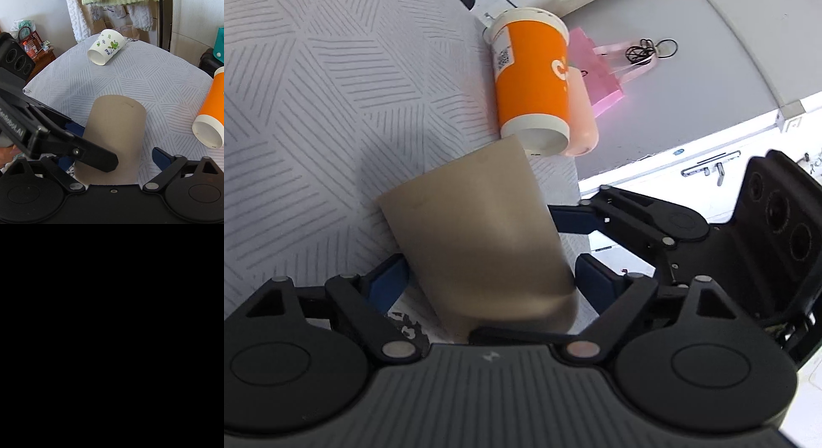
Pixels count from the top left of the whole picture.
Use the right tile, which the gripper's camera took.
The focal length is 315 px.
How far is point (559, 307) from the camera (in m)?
0.125
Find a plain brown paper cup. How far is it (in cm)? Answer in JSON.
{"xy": [480, 236], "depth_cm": 11.8}
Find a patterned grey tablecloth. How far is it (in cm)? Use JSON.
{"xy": [274, 93], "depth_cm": 11.5}
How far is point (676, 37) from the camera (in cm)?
79.4
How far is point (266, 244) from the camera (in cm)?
9.8
